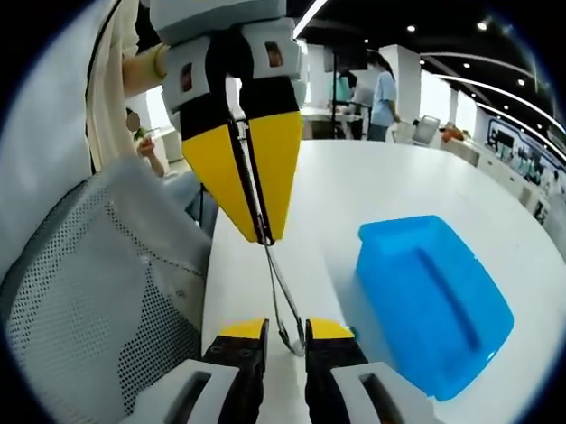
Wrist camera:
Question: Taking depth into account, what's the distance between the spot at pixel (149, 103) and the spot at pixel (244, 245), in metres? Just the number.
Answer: 4.690

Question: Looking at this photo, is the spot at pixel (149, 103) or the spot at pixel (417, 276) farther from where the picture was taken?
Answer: spot at pixel (149, 103)

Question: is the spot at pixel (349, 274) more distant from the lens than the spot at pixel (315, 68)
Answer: Nope.

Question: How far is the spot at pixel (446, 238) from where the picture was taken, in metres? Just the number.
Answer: 0.156

